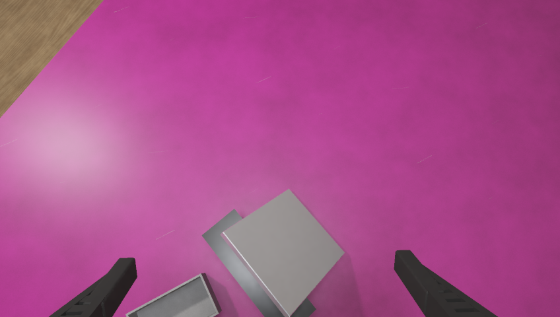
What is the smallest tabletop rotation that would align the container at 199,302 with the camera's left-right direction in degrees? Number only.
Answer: 28
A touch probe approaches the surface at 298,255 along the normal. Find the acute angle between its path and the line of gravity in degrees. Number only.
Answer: 37
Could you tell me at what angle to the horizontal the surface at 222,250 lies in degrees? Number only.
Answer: 0
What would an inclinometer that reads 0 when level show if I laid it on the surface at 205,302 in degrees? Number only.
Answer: 0
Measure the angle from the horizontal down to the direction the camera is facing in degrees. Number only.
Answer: 72
